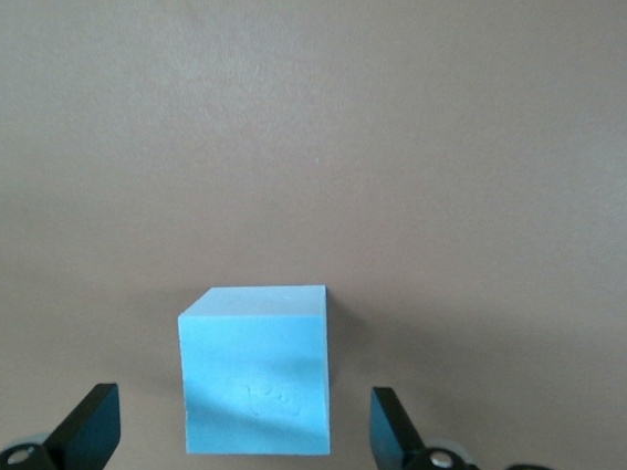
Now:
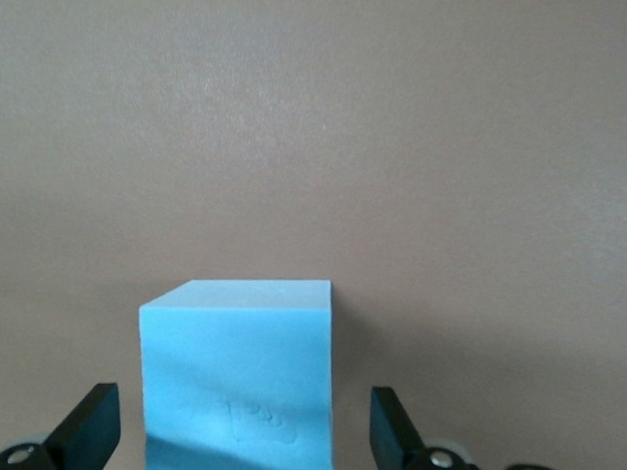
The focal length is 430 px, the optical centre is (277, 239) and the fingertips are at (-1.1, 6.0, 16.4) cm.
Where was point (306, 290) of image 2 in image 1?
[306, 296]
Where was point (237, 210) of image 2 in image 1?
[245, 219]
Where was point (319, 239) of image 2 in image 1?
[317, 245]
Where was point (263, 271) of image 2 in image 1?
[270, 274]
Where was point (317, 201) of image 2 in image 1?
[317, 207]
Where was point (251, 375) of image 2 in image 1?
[264, 366]
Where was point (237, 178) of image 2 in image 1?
[243, 187]
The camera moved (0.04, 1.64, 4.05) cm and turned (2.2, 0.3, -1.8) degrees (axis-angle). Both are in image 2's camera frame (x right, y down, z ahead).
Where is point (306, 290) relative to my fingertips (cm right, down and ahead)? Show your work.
Same point in image 1: (306, 296)
Lens distortion: small
With the camera's turn undone = (306, 296) rotated by (-2.2, -0.3, 1.8) degrees = (302, 314)
Parallax in y = 314 - 290 = 24 px
Pixels from centre = 314 - 239 = 75 px
Depth = (focal length · move down - pixels from centre · move ahead) / parallax = (430 · 1.64 - 75 · 4.05) / 24 = (705.2 - 303.75) / 24 = 401.45 / 24 = 16.7 cm
Right of the camera = (x - centre x) · depth / focal length = (306 - 277) · 16.7 / 430 = 1.1 cm
Down from the camera = (y - centre y) · depth / focal length = (290 - 239) · 16.7 / 430 = 2.0 cm
From the fingertips = (right, down, depth) - fingertips = (1.1, 2.0, 16.7) - (-1.1, 6.0, 16.4) = (2.2, -4.0, 0.3) cm
Is that point where the fingertips would close? no
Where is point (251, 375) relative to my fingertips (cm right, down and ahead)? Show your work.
Same point in image 1: (264, 366)
Lens distortion: small
With the camera's turn undone = (264, 366) rotated by (-2.2, -0.3, 1.8) degrees = (257, 384)
Parallax in y = 384 - 375 = 9 px, too small to triangulate
Depth by eye ≈ 12.3 cm
Right of the camera = (x - centre x) · depth / focal length = (251 - 277) · 12.3 / 430 = -0.7 cm
Down from the camera = (y - centre y) · depth / focal length = (375 - 239) · 12.3 / 430 = 3.9 cm
From the fingertips = (right, down, depth) - fingertips = (-0.7, 3.9, 12.3) - (-1.1, 6.0, 16.4) = (0.4, -2.1, -4.1) cm
Is that point where the fingertips would close? no
